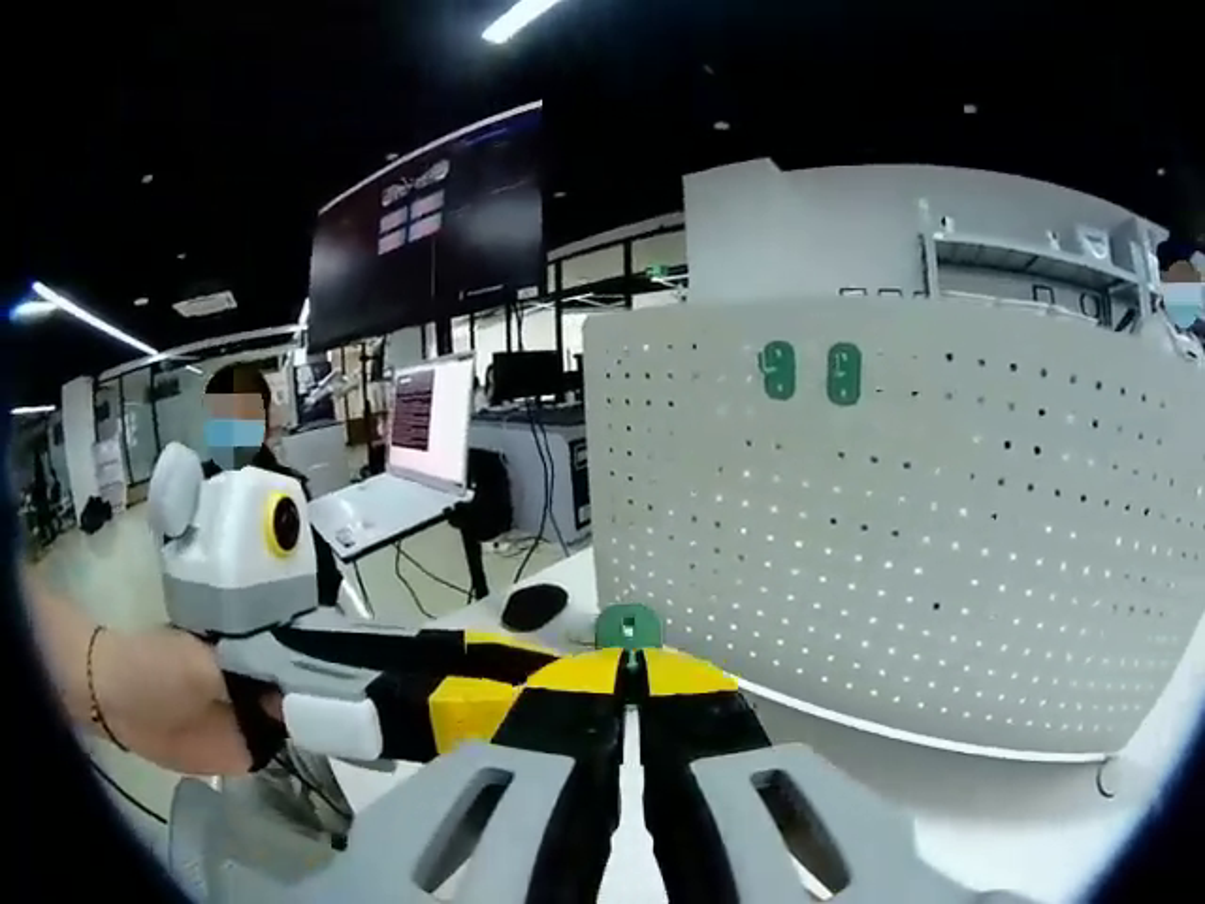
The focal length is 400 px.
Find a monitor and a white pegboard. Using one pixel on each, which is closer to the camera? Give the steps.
Monitor: pixel (524, 375), depth ≈ 293.1 cm
White pegboard: pixel (955, 556), depth ≈ 21.0 cm
Compare the depths: 21.0 < 293.1
Answer: white pegboard
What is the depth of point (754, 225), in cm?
242.2
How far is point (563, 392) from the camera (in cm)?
319.9
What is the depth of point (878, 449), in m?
0.242
